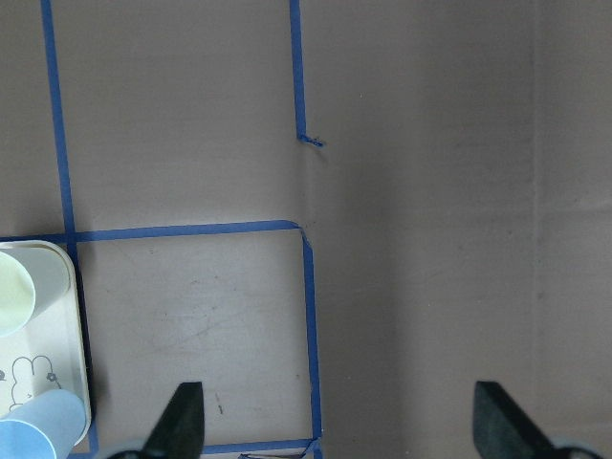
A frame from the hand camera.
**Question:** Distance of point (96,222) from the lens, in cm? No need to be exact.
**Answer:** 45 centimeters.

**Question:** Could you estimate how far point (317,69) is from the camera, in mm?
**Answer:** 439 millimeters.

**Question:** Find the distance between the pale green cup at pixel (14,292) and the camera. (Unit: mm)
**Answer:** 455 millimeters.

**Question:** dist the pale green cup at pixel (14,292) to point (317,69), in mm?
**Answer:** 383 millimeters.

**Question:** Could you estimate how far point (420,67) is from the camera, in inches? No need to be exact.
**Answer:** 17 inches.

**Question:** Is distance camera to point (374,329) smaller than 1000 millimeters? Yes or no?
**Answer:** Yes.

